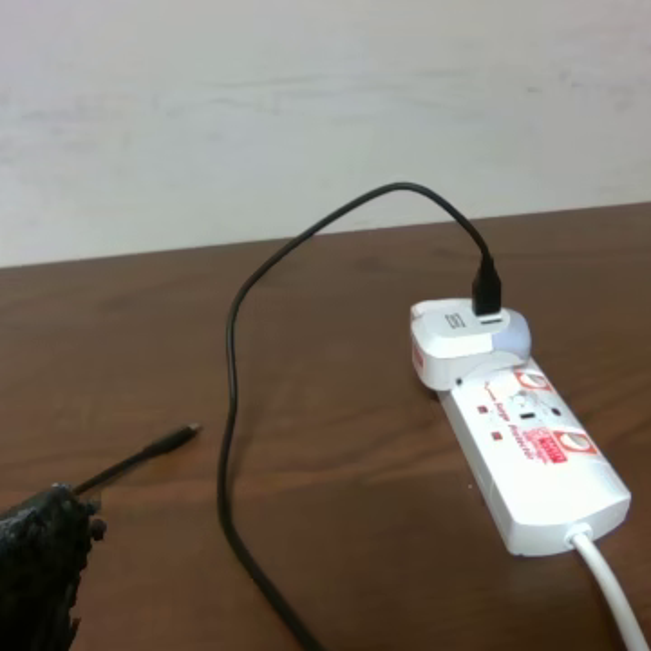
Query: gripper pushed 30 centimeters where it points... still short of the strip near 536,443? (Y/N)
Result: N
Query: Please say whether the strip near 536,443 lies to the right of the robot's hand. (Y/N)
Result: Y
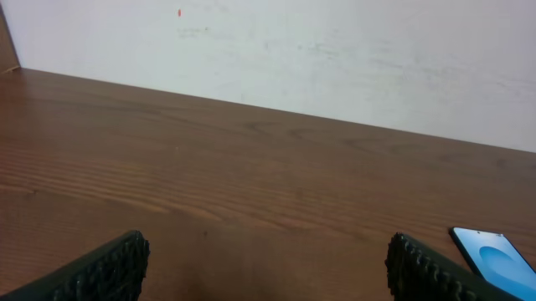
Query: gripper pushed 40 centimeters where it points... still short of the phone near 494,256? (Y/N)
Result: N
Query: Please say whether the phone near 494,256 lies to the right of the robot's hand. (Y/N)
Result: Y
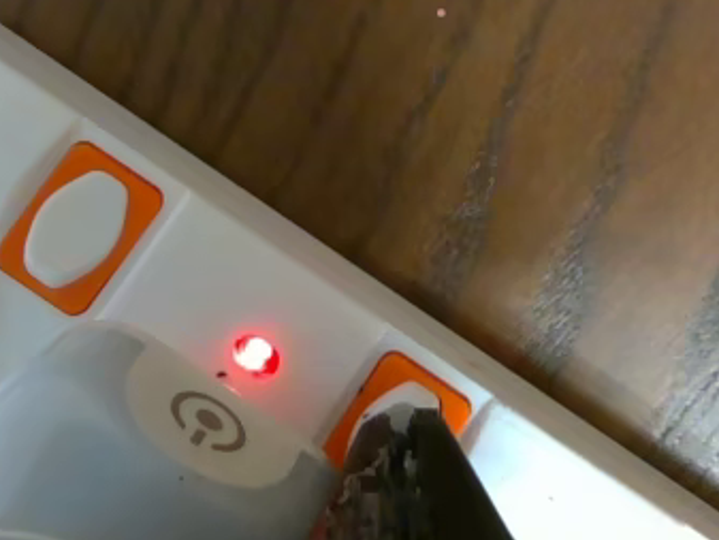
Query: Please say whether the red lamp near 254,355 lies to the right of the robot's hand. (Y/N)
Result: N
